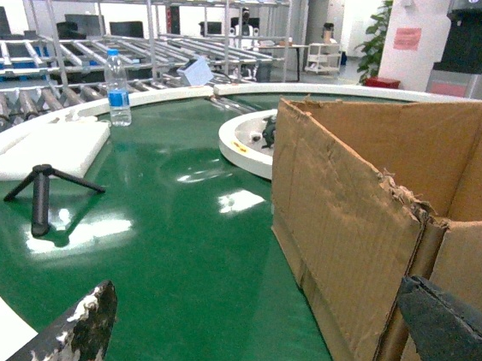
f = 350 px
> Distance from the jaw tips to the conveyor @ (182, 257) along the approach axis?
31.3 cm forward.
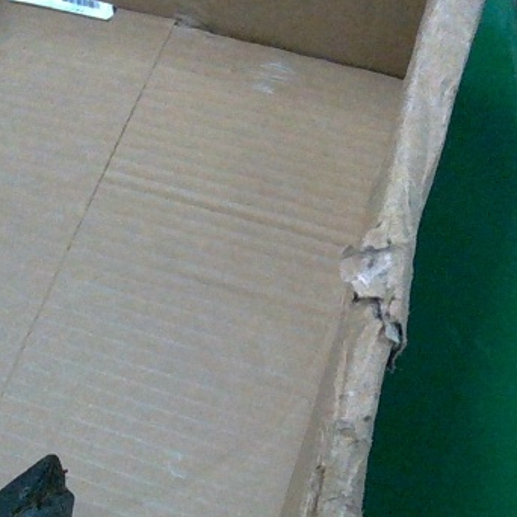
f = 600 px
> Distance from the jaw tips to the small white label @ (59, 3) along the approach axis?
33.6 cm forward.
